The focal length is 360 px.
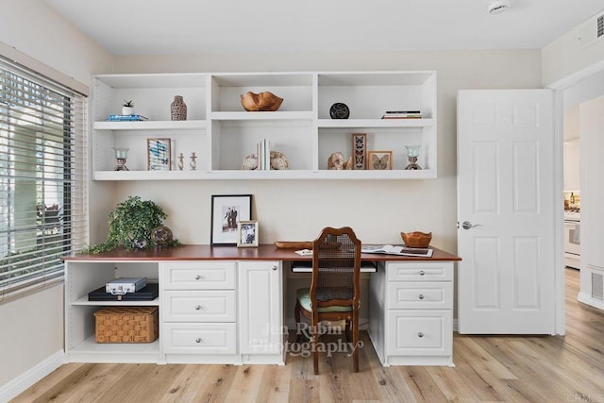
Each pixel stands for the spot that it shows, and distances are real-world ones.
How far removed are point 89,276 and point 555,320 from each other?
3924 millimetres

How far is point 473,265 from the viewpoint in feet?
10.3

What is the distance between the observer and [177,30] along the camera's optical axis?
9.37 ft

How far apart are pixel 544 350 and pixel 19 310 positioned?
3.73m

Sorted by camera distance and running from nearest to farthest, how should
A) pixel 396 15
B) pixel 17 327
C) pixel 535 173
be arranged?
pixel 17 327
pixel 396 15
pixel 535 173

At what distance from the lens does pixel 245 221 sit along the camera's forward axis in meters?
3.16

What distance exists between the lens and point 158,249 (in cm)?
300

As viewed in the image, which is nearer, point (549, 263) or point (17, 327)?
point (17, 327)

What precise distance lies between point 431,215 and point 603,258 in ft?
7.73

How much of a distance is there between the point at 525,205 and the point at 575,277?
10.9ft

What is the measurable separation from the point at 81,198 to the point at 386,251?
244 centimetres

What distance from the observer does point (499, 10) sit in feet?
8.08

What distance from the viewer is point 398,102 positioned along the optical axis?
3.25m

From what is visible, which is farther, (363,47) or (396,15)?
(363,47)

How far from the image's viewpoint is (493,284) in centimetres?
314

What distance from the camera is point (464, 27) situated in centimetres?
285

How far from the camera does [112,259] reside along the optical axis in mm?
2582

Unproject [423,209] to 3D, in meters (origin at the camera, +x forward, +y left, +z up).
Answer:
(3.28, -1.09, -0.07)

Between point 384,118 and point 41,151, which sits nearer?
point 41,151

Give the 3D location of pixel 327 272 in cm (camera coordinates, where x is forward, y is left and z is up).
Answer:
(245, -17, -48)

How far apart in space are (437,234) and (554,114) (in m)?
1.42

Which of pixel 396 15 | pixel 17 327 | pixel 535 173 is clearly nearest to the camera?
pixel 17 327

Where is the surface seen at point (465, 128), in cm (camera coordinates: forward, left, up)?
(312, -141, 63)
